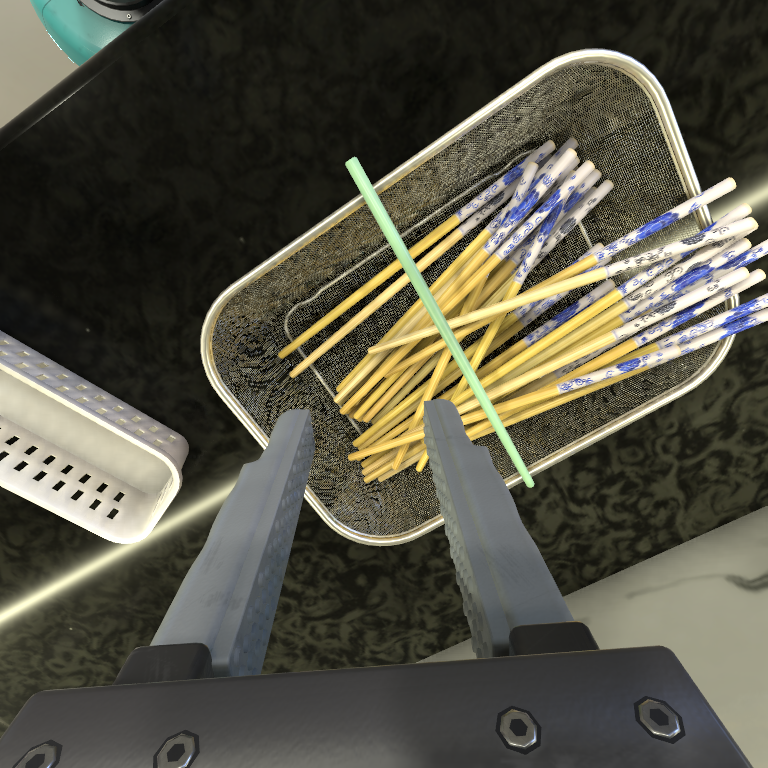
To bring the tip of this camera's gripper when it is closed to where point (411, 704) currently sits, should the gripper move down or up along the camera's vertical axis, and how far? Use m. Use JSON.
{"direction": "down", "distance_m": 0.022}

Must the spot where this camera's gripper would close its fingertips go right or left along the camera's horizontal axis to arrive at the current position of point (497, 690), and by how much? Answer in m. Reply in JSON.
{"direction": "right", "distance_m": 0.019}

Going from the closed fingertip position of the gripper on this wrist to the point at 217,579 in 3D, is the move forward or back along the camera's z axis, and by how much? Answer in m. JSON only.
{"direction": "back", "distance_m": 0.082}

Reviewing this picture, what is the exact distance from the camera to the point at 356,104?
1.086 feet

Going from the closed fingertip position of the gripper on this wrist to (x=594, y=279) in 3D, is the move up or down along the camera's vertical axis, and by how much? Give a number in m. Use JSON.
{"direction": "up", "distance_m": 0.085}

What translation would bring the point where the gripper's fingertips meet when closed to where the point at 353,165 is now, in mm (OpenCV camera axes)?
(-12, -142, 95)

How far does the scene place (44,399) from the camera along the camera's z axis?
402 millimetres

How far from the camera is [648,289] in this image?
0.990 ft

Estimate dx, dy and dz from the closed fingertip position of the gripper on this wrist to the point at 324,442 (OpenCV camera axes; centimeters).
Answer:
(-5.0, 4.0, 25.7)

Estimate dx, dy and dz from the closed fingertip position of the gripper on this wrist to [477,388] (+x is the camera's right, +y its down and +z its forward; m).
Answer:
(0.070, -0.012, 0.145)

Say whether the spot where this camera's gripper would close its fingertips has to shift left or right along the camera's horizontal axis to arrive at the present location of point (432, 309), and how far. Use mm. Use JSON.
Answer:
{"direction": "right", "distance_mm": 37}

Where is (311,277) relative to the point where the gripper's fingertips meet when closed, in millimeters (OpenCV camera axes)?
(-49, -96, 174)

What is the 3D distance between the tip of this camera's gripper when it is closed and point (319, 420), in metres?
0.256

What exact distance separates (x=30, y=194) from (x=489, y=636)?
1.438 feet

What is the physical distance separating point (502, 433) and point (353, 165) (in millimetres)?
202

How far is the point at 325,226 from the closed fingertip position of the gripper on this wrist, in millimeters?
163

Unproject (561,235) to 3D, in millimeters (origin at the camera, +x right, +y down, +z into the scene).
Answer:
(131, -109, 333)

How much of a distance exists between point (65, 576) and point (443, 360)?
0.452 metres

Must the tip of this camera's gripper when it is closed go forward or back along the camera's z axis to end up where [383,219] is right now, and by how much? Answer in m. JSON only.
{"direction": "forward", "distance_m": 0.106}

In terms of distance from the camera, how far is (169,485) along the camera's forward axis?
40.0 centimetres
